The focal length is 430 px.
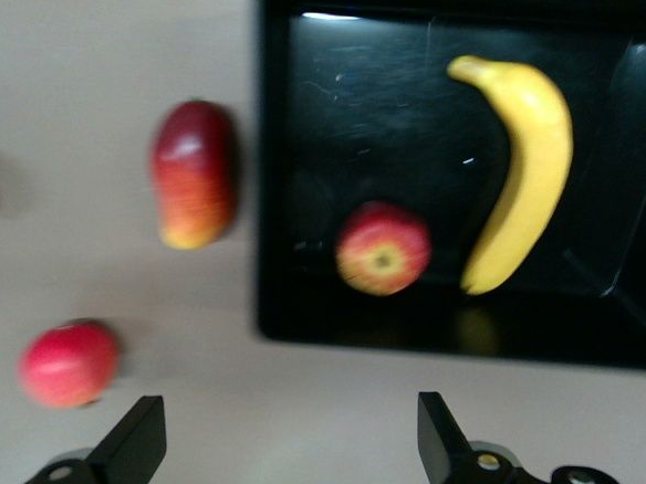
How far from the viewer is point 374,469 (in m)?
0.498

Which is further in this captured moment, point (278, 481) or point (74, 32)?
point (278, 481)

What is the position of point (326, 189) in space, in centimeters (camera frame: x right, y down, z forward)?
(0.3, -4.5, 37.1)

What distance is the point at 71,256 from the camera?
1.350 feet

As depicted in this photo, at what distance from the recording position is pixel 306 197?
0.375 m

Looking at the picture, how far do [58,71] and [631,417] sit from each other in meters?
0.635

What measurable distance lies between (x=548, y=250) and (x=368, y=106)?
0.673ft

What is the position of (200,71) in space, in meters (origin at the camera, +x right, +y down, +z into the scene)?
(-0.097, -0.136, 0.338)

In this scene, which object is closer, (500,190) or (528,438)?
(500,190)

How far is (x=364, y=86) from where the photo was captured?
337mm

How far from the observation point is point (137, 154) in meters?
0.368

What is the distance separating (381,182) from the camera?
367 millimetres

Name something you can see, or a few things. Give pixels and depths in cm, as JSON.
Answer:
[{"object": "round red fruit", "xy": [68, 364], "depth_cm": 38.0}]

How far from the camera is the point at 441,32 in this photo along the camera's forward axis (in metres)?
0.319

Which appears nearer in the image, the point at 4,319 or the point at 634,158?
the point at 634,158

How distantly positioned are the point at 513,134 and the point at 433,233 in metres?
0.105

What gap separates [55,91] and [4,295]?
22.4 centimetres

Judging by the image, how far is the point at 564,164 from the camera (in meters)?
0.314
